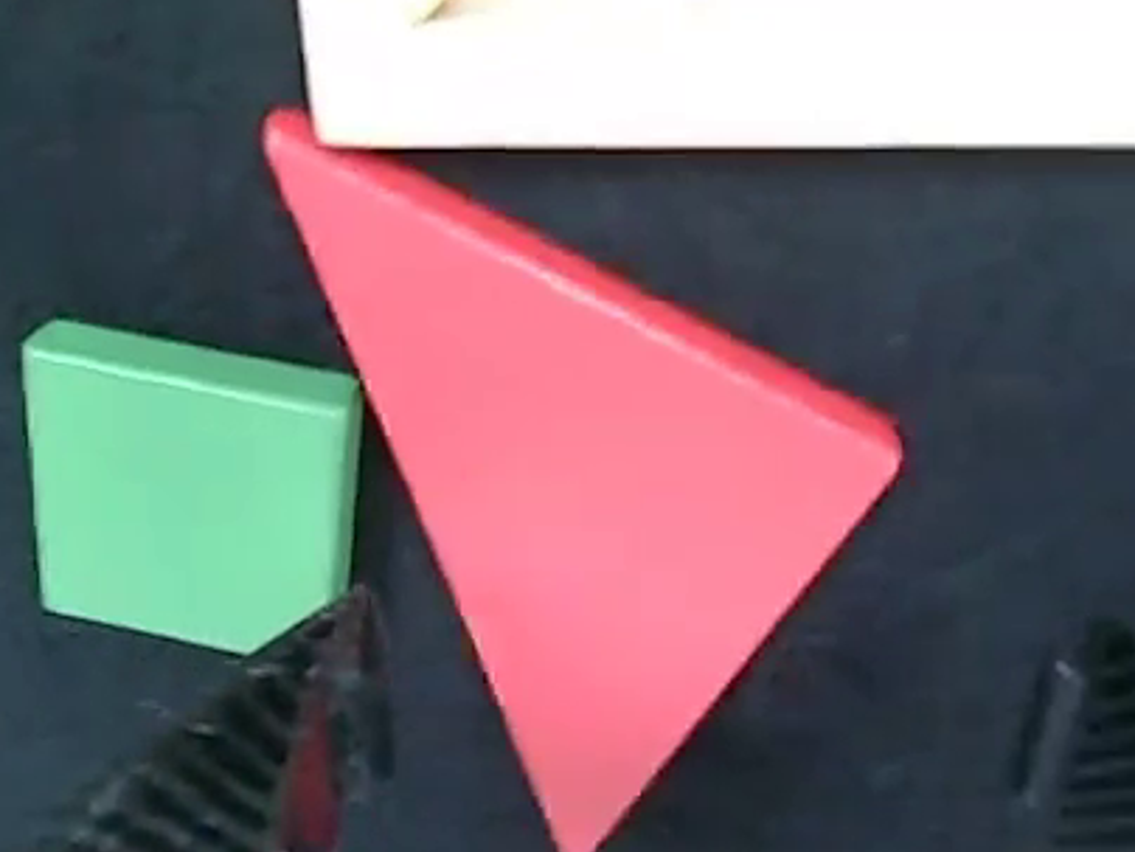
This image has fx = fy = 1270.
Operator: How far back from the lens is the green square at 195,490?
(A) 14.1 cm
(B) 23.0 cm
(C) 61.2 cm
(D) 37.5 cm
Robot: A
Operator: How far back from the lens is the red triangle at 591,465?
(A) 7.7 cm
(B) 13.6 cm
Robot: B
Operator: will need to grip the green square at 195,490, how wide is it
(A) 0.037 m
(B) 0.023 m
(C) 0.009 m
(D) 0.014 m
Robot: A
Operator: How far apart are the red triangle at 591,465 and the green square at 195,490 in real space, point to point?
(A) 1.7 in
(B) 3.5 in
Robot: A
